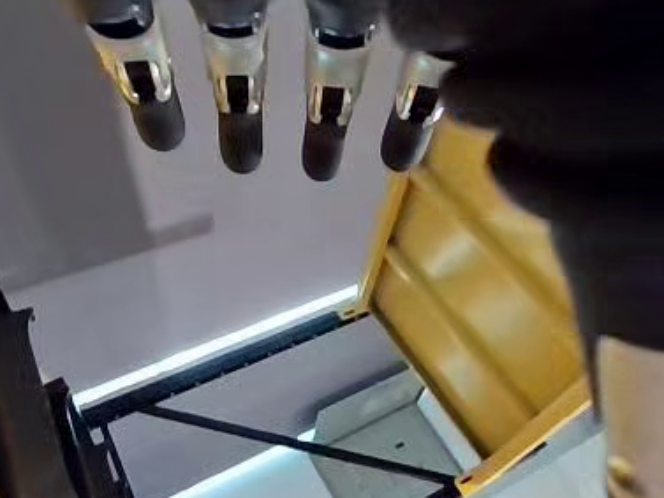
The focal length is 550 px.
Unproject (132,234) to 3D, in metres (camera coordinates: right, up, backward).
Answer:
(-0.337, 0.023, -0.916)

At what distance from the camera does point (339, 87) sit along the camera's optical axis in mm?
186

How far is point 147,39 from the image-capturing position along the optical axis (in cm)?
16.3

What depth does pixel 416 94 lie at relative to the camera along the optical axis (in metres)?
0.188

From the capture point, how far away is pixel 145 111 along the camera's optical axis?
0.186 m

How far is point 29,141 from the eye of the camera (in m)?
0.709

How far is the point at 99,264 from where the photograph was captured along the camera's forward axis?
36.47 inches

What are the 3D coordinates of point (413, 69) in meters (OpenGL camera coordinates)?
(0.024, 0.053, -0.180)

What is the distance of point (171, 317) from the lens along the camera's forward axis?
1125 mm

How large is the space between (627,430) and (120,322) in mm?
1085

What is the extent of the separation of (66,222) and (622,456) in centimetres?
86.7

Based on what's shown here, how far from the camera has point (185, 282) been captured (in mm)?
1068

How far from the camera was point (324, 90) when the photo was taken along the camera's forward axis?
189 millimetres

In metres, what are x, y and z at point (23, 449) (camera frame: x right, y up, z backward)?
(-0.181, -0.117, -0.295)

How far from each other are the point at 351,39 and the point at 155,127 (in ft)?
0.231
